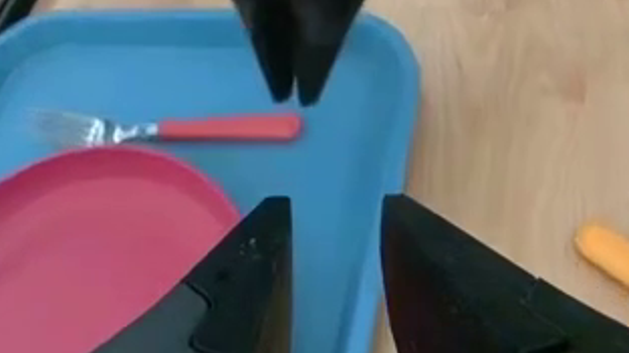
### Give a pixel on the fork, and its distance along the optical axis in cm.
(166, 126), 43 cm

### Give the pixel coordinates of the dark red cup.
The camera can't see the dark red cup from here.

